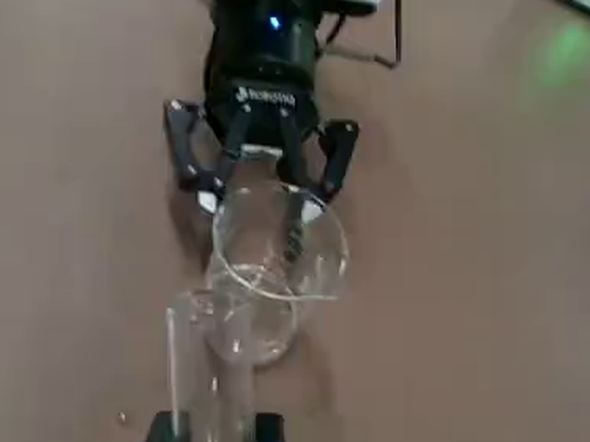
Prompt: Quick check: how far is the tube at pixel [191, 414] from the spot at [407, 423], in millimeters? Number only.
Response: 304

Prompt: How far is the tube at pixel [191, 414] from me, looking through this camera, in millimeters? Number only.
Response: 130

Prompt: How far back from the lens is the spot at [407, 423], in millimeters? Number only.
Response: 404

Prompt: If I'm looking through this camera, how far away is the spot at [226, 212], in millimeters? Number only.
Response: 362

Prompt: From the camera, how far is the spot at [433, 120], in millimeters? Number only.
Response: 597

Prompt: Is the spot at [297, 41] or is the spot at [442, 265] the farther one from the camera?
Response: spot at [442, 265]

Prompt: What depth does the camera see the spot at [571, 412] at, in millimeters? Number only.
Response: 445

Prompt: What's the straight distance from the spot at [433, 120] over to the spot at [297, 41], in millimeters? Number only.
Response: 216

